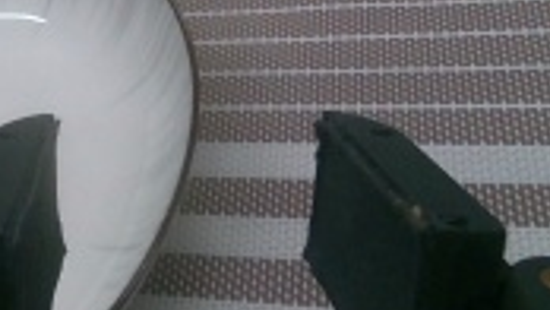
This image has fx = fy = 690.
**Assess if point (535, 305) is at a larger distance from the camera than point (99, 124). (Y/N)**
N.

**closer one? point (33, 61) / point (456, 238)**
Point (456, 238).

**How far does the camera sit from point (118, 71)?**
20.0 cm.

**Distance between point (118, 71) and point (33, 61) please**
3.5 cm.

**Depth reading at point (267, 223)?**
18.2 cm.

